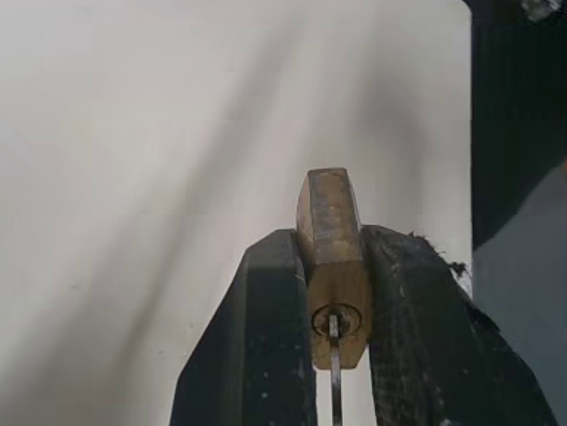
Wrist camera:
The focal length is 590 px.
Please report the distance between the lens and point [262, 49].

Approximately 26.6 centimetres.

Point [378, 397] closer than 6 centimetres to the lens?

No.

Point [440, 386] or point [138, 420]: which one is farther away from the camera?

Point [138, 420].

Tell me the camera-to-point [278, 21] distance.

Approximately 29.0 centimetres.

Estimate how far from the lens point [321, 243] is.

Approximately 8.9 centimetres.

